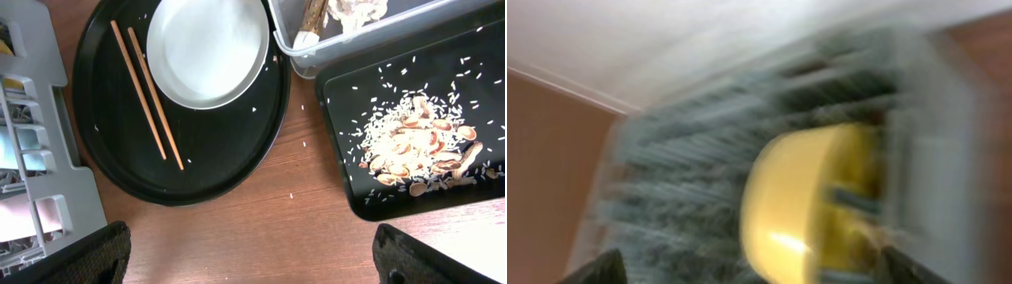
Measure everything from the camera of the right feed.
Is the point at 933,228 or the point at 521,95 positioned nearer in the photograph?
the point at 933,228

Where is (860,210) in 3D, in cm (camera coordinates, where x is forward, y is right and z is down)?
(17.6, 5.5, 3.7)

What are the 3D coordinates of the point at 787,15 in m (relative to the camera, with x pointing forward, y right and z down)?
(0.344, 0.029, -0.132)

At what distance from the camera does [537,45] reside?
1.787ft

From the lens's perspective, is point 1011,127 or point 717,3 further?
point 717,3

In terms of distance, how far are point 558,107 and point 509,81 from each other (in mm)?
93

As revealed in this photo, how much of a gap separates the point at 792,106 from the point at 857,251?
15.9 centimetres

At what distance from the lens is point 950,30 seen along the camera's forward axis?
0.962ft

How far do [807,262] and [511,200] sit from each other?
65.3 cm

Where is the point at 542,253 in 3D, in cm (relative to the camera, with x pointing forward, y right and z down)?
(61.6, -42.4, 21.8)

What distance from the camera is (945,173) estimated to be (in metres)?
0.20

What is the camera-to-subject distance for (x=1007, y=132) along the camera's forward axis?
0.23 metres

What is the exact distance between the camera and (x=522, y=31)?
504 millimetres

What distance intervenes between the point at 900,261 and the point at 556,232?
2.371ft

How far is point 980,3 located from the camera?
271 millimetres

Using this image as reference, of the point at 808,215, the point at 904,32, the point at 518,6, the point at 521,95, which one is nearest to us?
the point at 808,215

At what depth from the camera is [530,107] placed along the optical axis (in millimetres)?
629

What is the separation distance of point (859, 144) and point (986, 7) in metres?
0.19

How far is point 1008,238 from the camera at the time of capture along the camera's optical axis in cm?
20.6

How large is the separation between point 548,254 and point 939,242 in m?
0.70

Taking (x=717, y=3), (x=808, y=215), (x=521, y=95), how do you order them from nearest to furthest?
(x=808, y=215) < (x=717, y=3) < (x=521, y=95)

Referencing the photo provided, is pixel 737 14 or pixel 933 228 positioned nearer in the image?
pixel 933 228

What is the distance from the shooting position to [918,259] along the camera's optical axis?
172 mm
